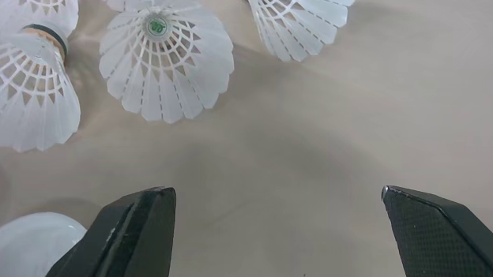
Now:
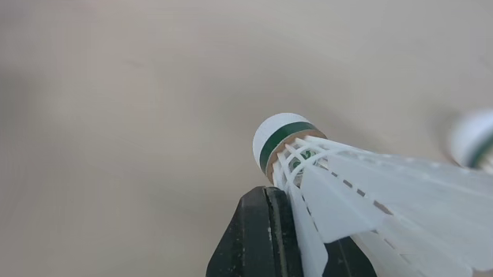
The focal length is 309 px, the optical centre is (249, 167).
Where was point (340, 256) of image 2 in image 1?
on the gripper
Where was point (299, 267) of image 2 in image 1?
on the gripper
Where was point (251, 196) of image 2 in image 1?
on the gripper
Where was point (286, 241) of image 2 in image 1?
on the gripper
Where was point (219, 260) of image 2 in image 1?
on the gripper
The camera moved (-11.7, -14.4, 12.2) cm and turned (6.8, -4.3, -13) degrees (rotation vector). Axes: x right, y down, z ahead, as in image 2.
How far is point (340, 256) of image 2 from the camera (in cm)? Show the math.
In image 1: it moves with the camera, so can't triangulate
Depth by eye ≈ 6.3 cm
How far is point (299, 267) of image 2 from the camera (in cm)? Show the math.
In image 1: it moves with the camera, so can't triangulate
Depth by eye ≈ 6.1 cm
